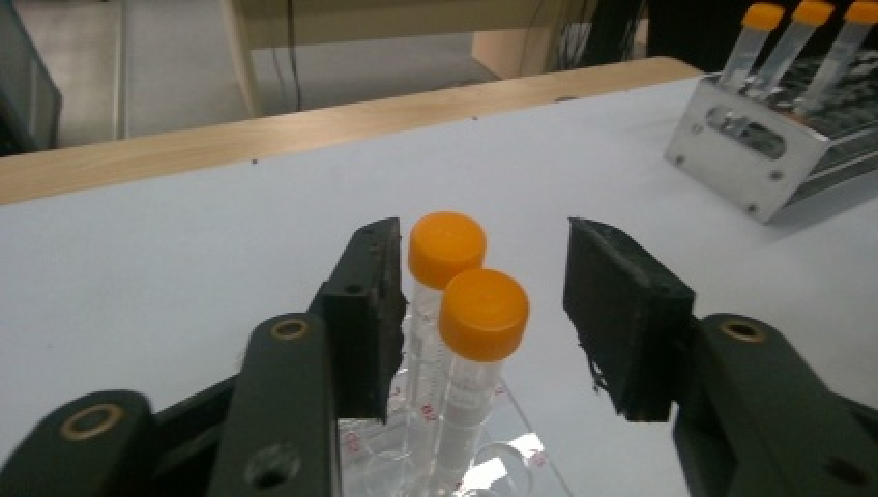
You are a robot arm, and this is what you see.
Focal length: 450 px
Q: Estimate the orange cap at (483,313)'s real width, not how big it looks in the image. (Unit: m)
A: 0.020 m
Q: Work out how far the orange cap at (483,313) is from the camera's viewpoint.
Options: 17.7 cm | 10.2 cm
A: 10.2 cm
